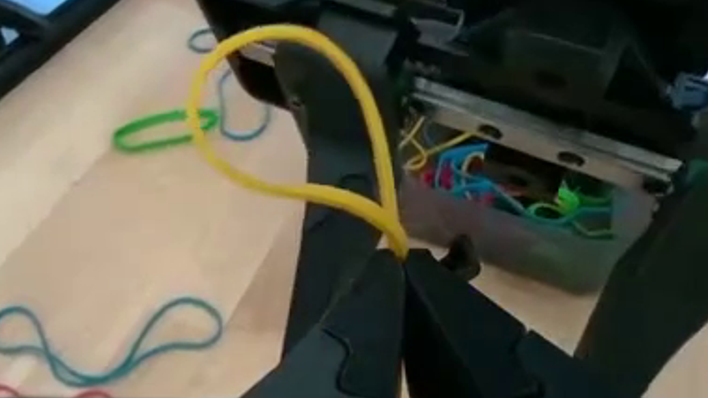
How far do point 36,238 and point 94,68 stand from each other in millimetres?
166

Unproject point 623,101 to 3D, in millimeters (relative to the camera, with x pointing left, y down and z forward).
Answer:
(-62, -23, 142)

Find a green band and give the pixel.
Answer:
(167,127)

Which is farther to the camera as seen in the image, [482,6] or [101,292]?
[101,292]

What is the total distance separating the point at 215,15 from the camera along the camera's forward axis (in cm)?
15.7

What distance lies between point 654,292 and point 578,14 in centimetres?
6.1

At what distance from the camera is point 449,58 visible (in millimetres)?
152

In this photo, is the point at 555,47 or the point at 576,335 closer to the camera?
the point at 555,47

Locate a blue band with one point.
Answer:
[83, 378]

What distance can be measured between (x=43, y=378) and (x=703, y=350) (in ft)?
1.28

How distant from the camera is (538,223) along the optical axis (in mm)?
367

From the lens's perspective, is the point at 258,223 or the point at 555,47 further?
the point at 258,223

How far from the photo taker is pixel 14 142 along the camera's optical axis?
0.41 metres

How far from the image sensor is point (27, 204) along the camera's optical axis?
0.38 meters

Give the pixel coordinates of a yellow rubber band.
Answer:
[281,92]

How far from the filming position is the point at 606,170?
15.1cm

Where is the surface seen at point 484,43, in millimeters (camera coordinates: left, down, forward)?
(-31, -37, 144)

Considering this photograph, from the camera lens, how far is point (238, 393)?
329 mm

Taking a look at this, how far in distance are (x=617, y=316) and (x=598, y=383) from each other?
7.3cm

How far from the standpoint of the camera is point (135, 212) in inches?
15.41
